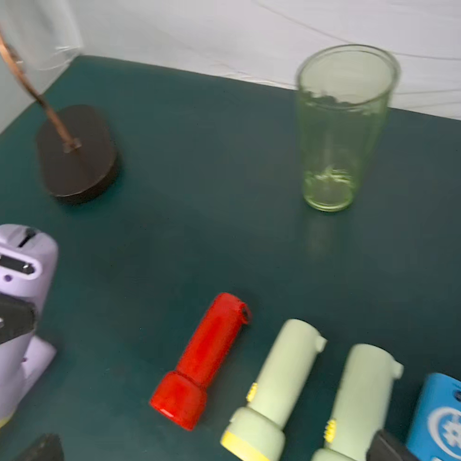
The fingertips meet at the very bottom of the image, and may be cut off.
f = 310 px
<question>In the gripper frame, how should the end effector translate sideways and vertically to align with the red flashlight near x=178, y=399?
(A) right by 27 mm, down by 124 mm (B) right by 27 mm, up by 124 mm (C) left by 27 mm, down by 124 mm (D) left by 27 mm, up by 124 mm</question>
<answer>C</answer>
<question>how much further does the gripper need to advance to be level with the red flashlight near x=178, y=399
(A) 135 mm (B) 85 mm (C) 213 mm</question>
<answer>A</answer>
